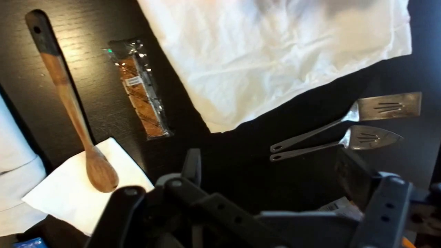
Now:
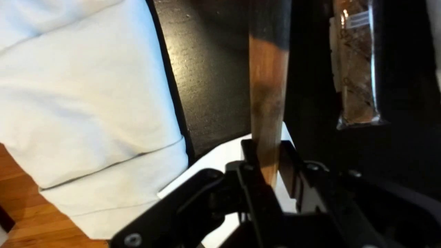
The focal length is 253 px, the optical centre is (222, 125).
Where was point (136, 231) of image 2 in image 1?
on the gripper
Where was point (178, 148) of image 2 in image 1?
[34, 164]
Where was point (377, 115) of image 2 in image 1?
[165, 131]
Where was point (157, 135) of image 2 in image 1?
[13, 159]
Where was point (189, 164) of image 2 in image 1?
[47, 174]
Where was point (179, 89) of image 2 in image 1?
[27, 124]
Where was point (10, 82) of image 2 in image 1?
out of view
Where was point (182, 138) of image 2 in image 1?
[37, 157]
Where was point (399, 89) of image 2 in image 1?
[178, 114]
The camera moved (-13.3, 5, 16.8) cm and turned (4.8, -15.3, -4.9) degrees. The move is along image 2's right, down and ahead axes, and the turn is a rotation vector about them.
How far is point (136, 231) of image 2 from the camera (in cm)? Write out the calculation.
In image 1: it moves with the camera, so can't triangulate
Estimated depth ≈ 8.5 cm
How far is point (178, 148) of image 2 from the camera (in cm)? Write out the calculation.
In image 1: (34, 164)
Lens distortion: small
With the camera's turn undone = (34, 164) rotated by (-4.8, 15.3, 4.9) degrees = (119, 167)
Shift in x = 119 - 178 = -59 px
Pixels from centre = 119 - 222 = -103 px
Depth = (focal length · move right - pixels from centre · move ahead) / shift = (253 · (-13.3) - (-103) · 16.8) / (-59) = (-3364.9 - (-1730.4)) / (-59) = -1634.5 / (-59) = 27.7 cm
